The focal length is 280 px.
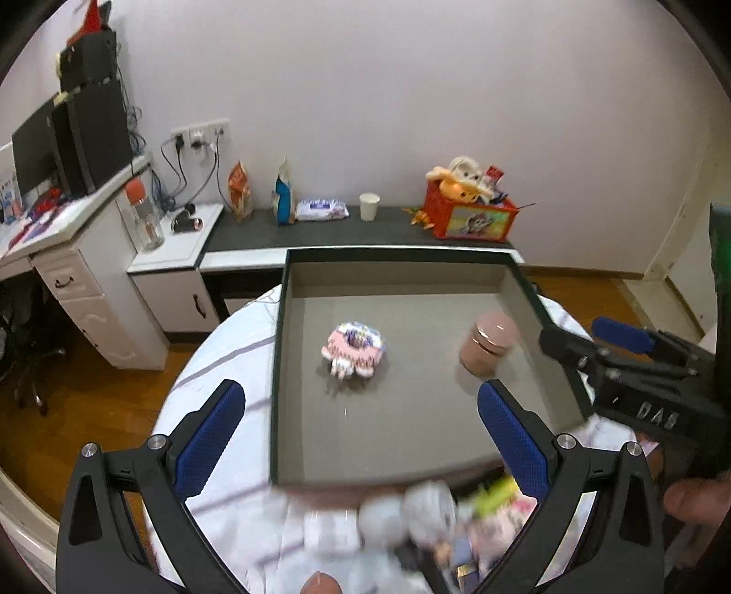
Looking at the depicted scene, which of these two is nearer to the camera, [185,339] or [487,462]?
[487,462]

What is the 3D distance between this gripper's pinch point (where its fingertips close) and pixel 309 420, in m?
0.128

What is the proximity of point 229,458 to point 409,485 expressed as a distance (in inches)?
5.88

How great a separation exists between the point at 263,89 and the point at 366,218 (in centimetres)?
63.4

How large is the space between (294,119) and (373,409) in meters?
0.986

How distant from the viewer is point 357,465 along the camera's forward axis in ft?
0.668

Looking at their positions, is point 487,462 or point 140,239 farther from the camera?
point 140,239

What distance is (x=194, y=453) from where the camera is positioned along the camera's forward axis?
6.6cm

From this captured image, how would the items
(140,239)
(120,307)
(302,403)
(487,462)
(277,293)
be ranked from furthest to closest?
(140,239), (120,307), (277,293), (302,403), (487,462)

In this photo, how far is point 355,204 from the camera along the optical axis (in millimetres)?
1124

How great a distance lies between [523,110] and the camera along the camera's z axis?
0.832 meters

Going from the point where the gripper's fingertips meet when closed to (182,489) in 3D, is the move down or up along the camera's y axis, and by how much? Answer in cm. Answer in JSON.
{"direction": "down", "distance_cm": 1.8}

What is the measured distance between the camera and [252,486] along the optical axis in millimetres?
181

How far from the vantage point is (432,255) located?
323 millimetres

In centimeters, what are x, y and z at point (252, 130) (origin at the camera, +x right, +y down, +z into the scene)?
(-38.7, -62.0, 83.8)

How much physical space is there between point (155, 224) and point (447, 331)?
3.256ft

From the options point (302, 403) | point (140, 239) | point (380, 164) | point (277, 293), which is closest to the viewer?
point (302, 403)

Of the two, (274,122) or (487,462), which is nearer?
(487,462)

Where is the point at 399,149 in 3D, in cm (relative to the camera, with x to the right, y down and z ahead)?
(15.5, -58.6, 97.0)

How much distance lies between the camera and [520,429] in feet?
0.240

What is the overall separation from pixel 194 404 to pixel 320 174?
985 millimetres

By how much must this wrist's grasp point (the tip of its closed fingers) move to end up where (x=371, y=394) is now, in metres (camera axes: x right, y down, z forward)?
(0.012, 0.051, 0.120)

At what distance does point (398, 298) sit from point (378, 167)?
33.92 inches

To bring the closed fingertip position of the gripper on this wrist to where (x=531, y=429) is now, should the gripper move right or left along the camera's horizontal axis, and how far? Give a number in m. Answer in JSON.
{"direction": "right", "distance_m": 0.055}

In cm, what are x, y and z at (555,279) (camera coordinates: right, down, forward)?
(133.9, -14.6, 157.5)

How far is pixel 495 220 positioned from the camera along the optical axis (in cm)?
96.1

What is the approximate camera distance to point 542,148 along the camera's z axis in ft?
3.144
